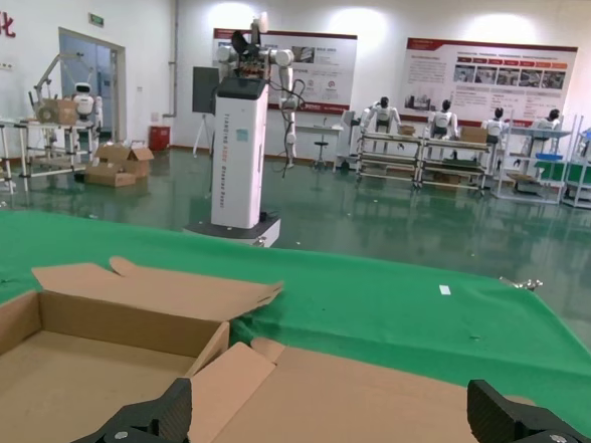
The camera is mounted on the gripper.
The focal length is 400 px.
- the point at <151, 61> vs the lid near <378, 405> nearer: lid near <378, 405>
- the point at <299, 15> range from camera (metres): 6.5
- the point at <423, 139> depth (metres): 6.2
